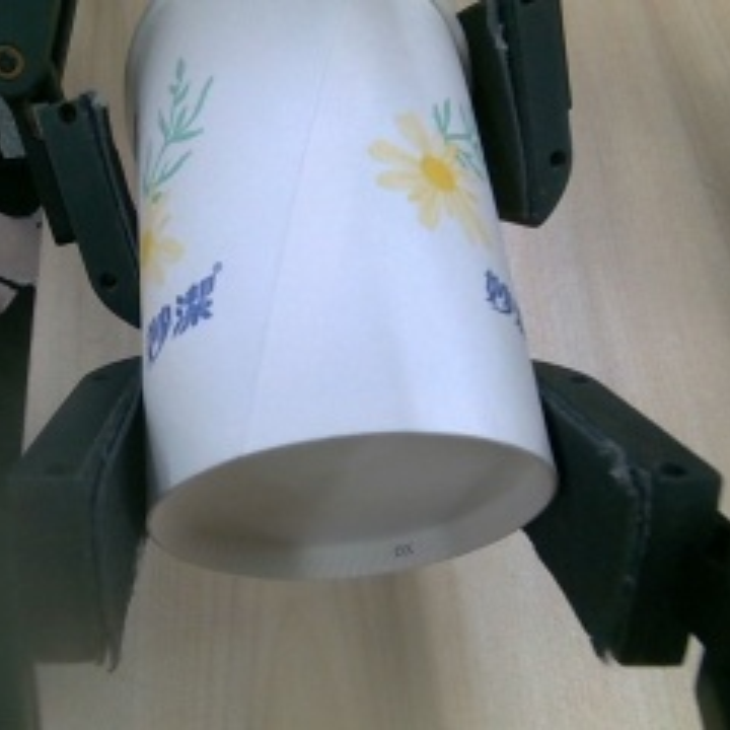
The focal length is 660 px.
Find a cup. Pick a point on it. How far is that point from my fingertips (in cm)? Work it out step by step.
Where the fingertips would meet: at (324, 402), depth ≈ 11.2 cm
Cup: at (336, 287), depth ≈ 6.5 cm
Ahead = object depth − fingertip depth = 6.5 − 11.2 = -4.7 cm
Right of the fingertips ≈ -0.3 cm
Down from the fingertips ≈ -1.4 cm
Distance = √(ahead² + right² + down²) = √((-4.7)² + (-0.3)² + (-1.4)²) = 4.9 cm
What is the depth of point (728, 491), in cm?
15.0
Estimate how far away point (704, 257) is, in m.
0.17
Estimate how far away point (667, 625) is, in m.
0.07
